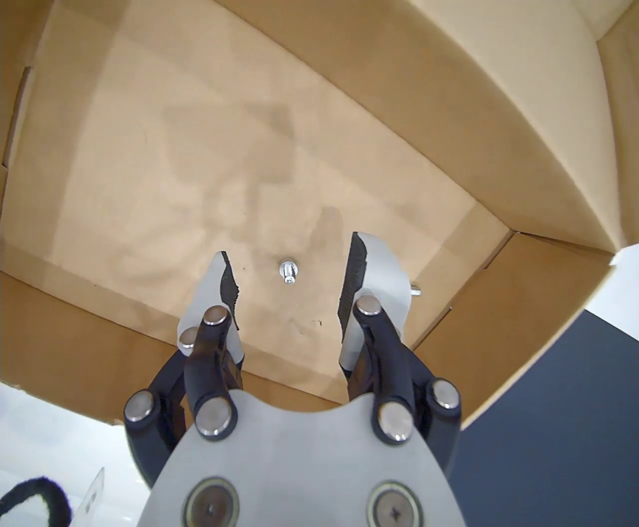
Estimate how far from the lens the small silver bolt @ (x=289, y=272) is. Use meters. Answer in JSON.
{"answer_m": 0.157}
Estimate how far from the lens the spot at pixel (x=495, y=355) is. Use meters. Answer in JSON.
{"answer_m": 0.141}
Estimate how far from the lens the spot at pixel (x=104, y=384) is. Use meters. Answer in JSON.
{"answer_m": 0.132}
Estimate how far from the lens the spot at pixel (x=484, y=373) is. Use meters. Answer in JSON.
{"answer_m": 0.142}
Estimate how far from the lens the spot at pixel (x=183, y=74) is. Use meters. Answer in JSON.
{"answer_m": 0.119}
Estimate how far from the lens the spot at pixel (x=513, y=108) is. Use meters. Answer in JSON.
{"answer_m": 0.076}
